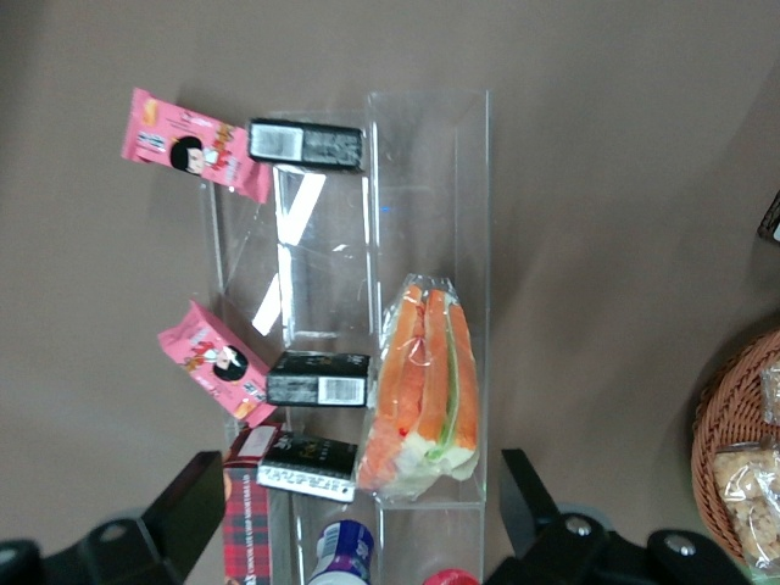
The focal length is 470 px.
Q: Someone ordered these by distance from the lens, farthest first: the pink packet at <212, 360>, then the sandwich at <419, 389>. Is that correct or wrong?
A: correct
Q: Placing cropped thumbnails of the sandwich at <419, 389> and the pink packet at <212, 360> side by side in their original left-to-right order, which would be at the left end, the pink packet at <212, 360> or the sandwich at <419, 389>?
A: the pink packet
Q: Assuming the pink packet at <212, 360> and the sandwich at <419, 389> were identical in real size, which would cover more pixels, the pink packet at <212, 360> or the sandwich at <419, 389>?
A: the sandwich
